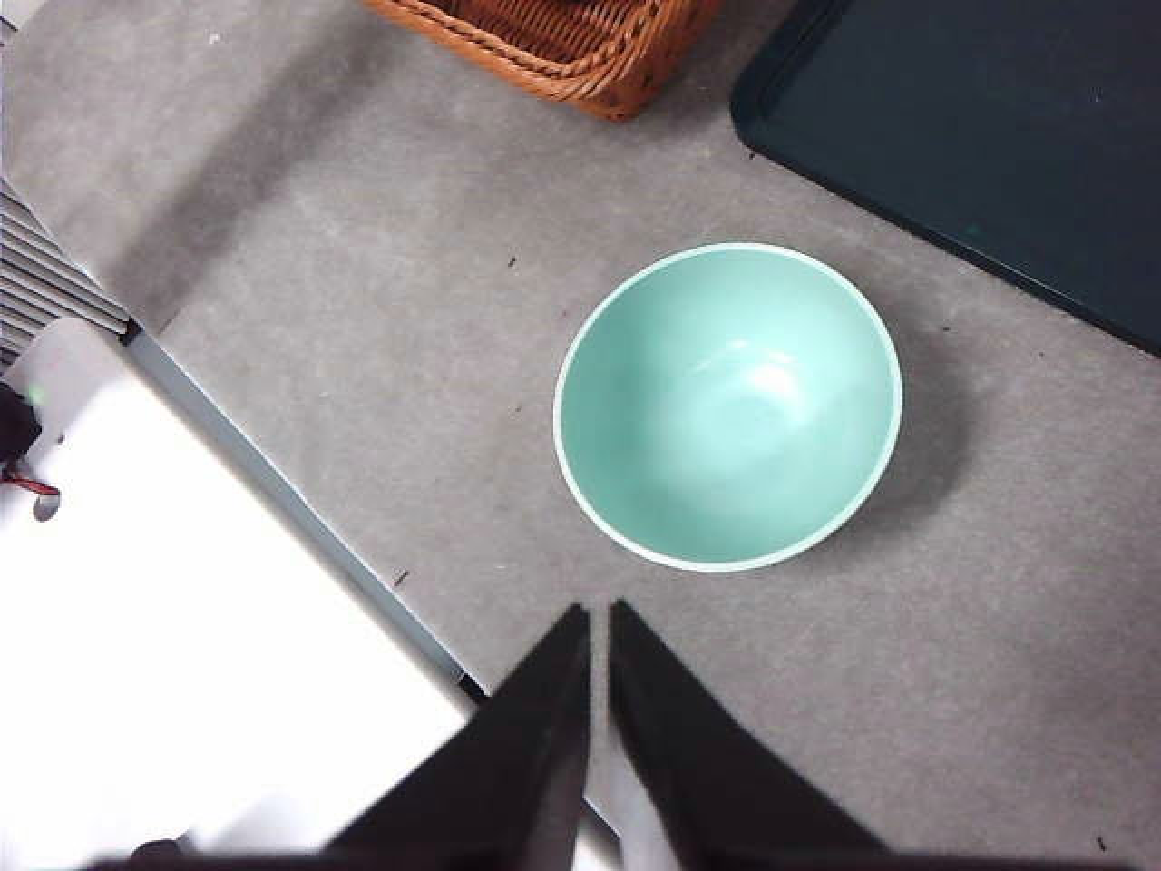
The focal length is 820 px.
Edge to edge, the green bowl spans 0.122 meters.
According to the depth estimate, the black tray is 0.335 meters from the camera.
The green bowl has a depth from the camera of 0.338 meters.
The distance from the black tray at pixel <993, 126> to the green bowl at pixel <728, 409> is 0.158 meters.
